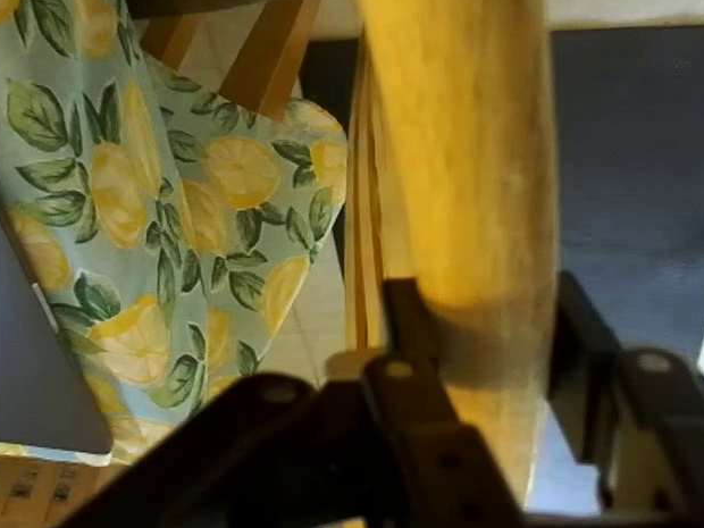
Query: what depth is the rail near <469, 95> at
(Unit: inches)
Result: About 4.7 inches
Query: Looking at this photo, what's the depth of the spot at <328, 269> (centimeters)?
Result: About 168.2 centimeters
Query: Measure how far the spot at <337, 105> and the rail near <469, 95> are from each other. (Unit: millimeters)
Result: About 1279 millimeters
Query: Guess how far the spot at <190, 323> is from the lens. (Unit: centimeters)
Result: About 64.2 centimeters
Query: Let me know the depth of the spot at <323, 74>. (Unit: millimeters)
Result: About 1330 millimeters
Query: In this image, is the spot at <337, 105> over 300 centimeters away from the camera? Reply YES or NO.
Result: NO
